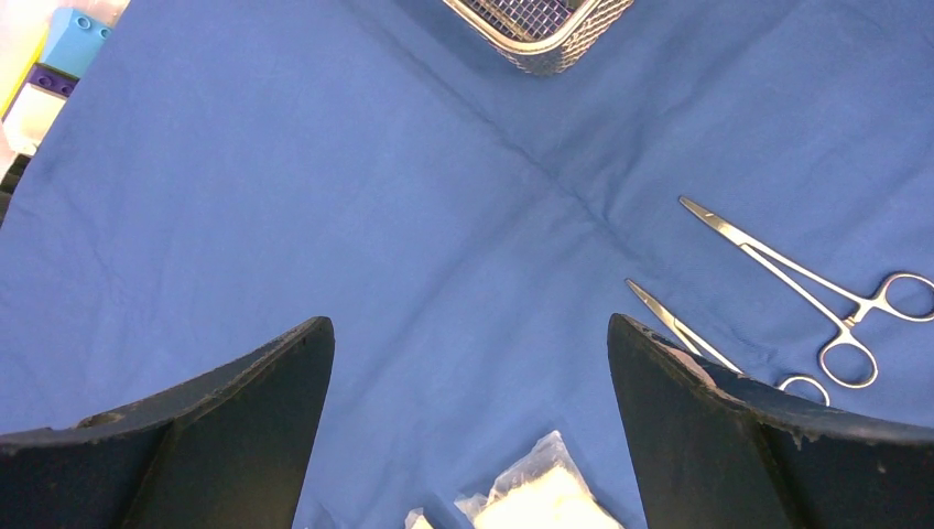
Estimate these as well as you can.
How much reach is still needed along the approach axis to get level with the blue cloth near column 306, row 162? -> ~21 cm
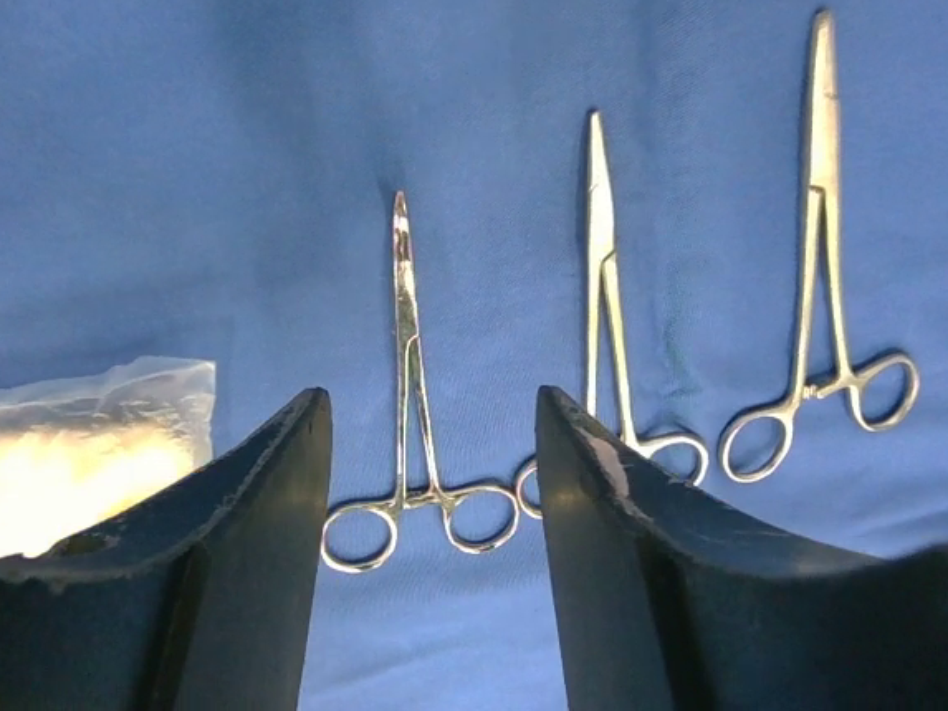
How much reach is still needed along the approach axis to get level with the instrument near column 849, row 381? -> ~4 cm
